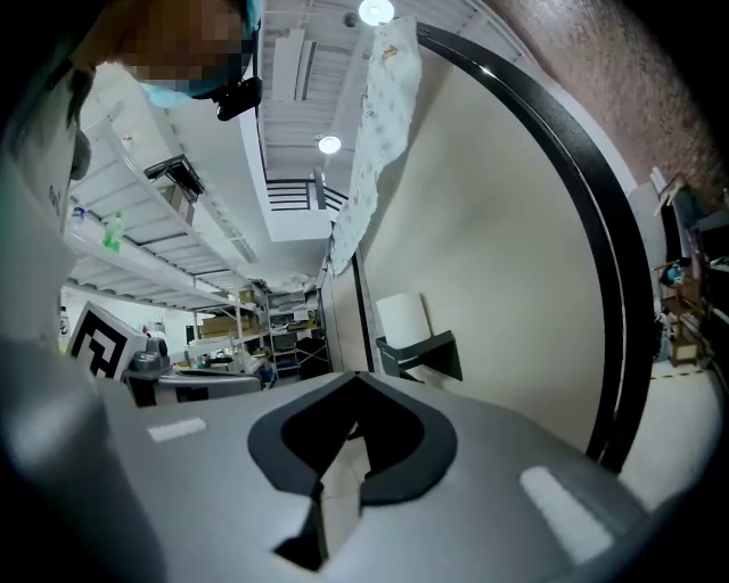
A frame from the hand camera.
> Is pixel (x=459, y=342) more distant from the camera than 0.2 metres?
Yes
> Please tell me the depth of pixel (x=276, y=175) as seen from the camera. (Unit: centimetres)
Approximately 359.5 centimetres
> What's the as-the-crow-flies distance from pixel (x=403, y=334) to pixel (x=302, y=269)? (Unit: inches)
Approximately 152.2 inches
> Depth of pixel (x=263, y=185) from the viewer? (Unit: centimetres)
Approximately 195.3 centimetres
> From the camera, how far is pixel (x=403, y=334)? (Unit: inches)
Approximately 12.5 inches
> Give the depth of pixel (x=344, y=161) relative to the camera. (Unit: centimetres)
Approximately 410.6 centimetres
